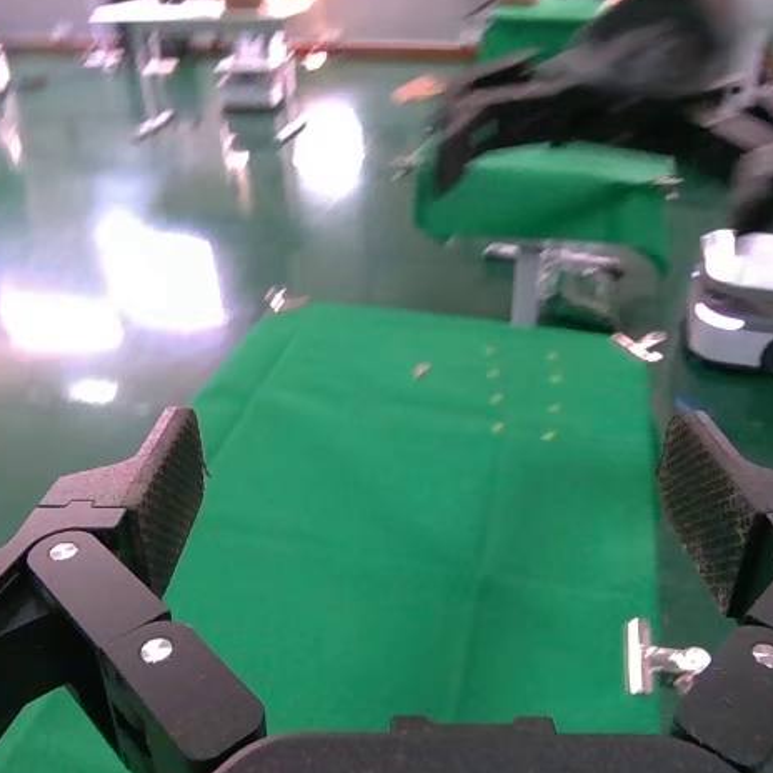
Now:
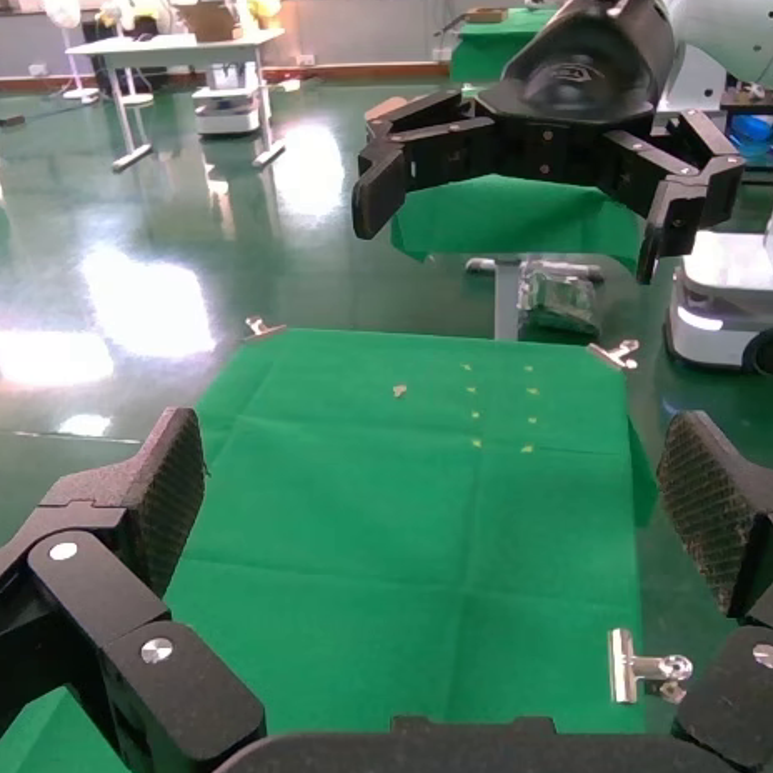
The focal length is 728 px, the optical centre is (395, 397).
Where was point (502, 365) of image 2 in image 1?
[525, 351]
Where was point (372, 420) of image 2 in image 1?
[391, 399]
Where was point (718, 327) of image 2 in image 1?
[738, 327]
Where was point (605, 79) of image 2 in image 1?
[685, 42]
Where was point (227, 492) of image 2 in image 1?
[243, 462]
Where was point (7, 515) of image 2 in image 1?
[16, 480]
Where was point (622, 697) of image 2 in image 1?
[636, 688]
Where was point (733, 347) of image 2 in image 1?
[751, 347]
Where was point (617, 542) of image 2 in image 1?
[636, 533]
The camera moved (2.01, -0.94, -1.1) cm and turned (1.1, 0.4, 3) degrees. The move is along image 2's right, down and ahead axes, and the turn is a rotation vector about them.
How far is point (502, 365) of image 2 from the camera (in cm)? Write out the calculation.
In image 1: (525, 351)
Lens distortion: small
With the camera's turn undone = (525, 351) rotated by (-1.1, -0.4, -3) degrees = (517, 358)
Parallax in x = 517 - 502 = 15 px
Pixels from centre = 517 - 395 = 122 px
Depth = (focal length · move right - pixels from centre · move ahead) / parallax = (728 · 2.01 - 122 · (-1.1)) / 15 = (1463.28 - (-134.2)) / 15 = 1597.48 / 15 = 106.5 cm
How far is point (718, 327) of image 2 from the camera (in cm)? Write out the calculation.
In image 1: (738, 327)
Lens distortion: small
With the camera's turn undone = (738, 327) rotated by (-1.1, -0.4, -3) degrees = (727, 324)
Parallax in x = 727 - 718 = 9 px, too small to triangulate
Estimated depth ≈ 200.5 cm
